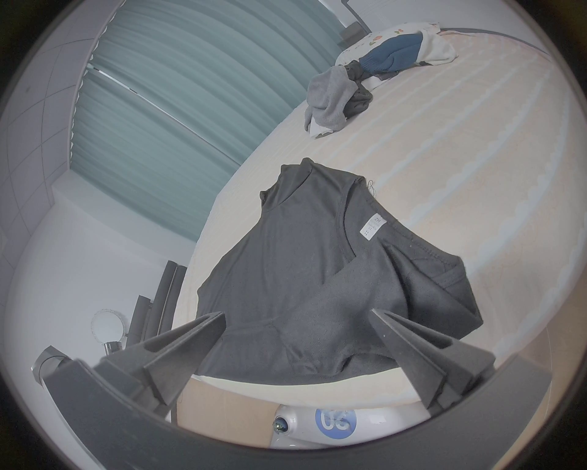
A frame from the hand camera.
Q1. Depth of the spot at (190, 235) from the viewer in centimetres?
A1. 243.8cm

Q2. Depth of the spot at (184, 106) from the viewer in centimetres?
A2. 110.1cm

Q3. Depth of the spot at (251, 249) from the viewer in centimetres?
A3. 36.7cm

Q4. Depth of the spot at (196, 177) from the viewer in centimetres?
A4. 170.4cm

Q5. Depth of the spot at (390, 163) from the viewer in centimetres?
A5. 20.0cm

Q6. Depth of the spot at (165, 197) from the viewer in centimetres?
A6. 183.9cm

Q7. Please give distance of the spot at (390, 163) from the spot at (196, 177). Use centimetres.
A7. 209.9cm

